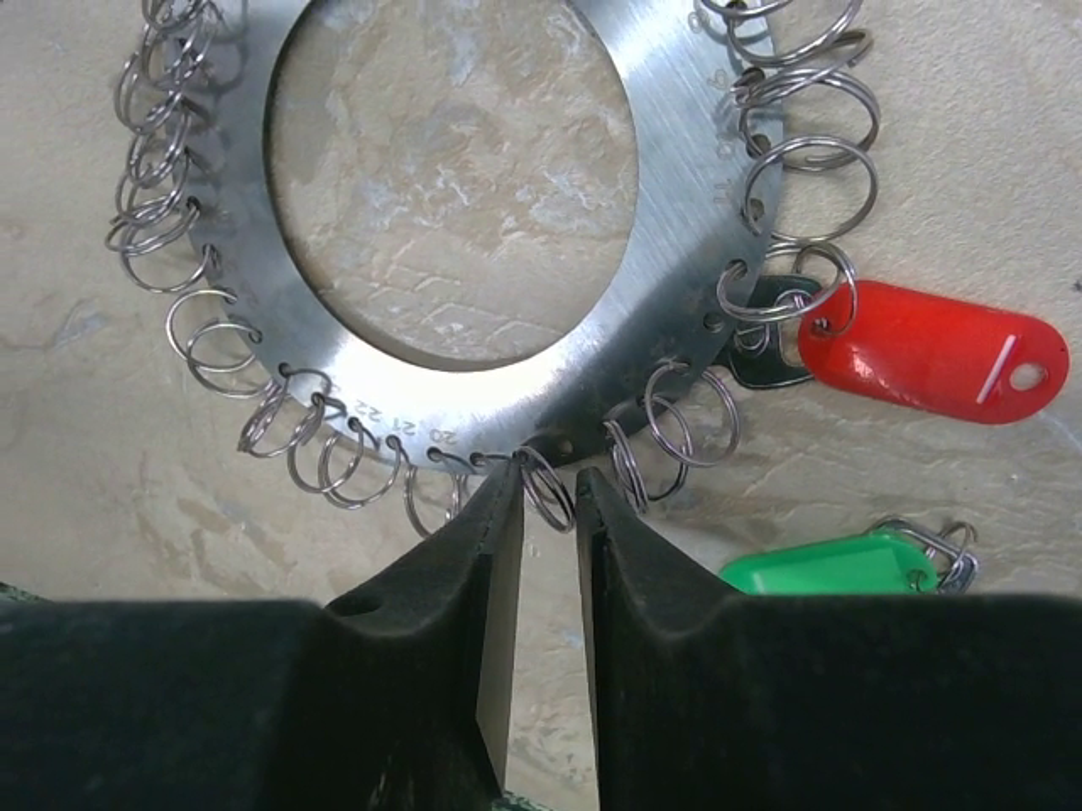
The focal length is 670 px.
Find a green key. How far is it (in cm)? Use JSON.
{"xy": [876, 561], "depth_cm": 14.4}
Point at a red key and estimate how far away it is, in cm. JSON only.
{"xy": [918, 350], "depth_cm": 12.7}
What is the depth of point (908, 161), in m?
0.120
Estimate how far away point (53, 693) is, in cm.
3.1
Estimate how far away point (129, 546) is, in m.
0.223
